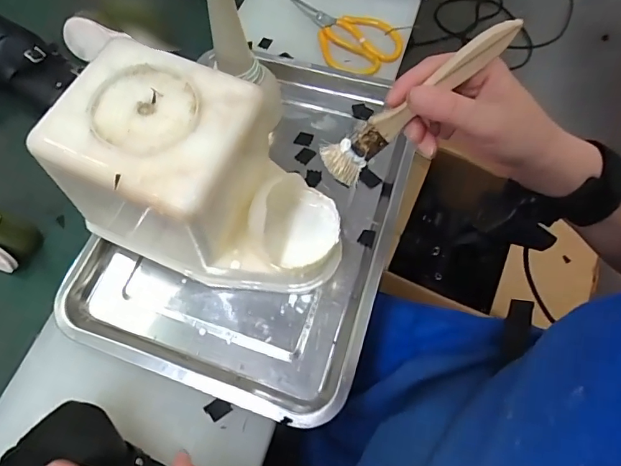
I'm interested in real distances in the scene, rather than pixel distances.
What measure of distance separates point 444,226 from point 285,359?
890 millimetres

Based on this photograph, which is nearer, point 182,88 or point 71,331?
point 182,88

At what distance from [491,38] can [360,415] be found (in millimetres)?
371

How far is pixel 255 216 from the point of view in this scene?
1.340 ft

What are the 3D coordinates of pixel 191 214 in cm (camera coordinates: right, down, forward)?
(-8.6, -1.4, 33.0)

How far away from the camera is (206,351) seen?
441mm

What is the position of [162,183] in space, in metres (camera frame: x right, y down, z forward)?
(-0.106, -0.036, 0.324)

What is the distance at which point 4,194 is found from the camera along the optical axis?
0.567 meters

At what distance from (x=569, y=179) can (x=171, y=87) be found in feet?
0.979

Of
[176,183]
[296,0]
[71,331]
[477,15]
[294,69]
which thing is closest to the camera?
[176,183]

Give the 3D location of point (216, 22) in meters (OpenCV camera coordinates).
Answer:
(-0.091, -0.204, 0.428)

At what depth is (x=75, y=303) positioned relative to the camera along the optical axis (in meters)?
0.444

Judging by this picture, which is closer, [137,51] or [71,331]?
[137,51]

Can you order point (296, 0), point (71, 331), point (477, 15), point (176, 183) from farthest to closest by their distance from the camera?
point (477, 15), point (296, 0), point (71, 331), point (176, 183)

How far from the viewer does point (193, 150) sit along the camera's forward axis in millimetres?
332

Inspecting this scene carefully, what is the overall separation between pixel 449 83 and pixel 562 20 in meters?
1.925

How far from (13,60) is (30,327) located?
0.348 metres

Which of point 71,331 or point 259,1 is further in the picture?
point 259,1

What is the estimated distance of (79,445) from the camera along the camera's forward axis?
0.360 metres

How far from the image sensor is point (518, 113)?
286mm

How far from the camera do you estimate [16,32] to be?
58.6 centimetres

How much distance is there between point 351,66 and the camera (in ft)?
1.862

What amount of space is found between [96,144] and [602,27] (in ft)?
6.879
